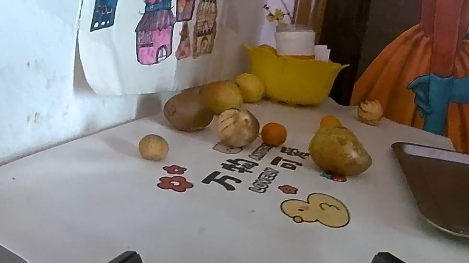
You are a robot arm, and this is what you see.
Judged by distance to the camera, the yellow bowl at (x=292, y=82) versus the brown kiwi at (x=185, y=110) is farther.
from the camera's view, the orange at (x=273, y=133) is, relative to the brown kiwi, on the right.
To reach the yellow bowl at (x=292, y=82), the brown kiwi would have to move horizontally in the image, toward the right.
